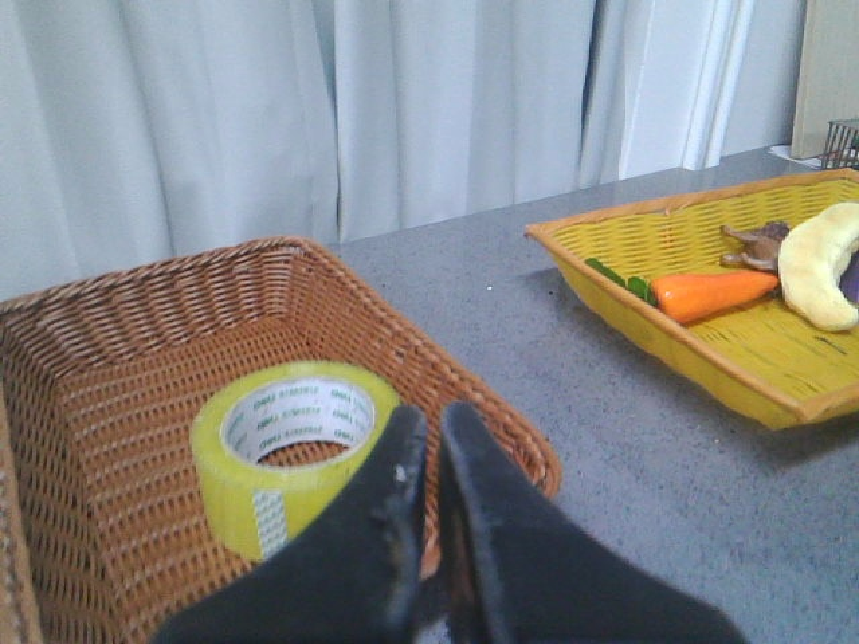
**Question:** Where should a highlight box go to cover the carrot, right or left?
**Answer:** right

**Question:** Seen from the camera, is the motion right or left when the hand shifts sideways from where the carrot is to where the tape is?
**Answer:** left

**Question:** If a spotlight crossed the photo starting at the right edge, would it light the tape before or after lighting the centre?
**Answer:** after

**Question:** If a point cloud filter discards everything beyond a cutoff distance, which of the carrot or the tape could survive while the other is cut?
**Answer:** the tape

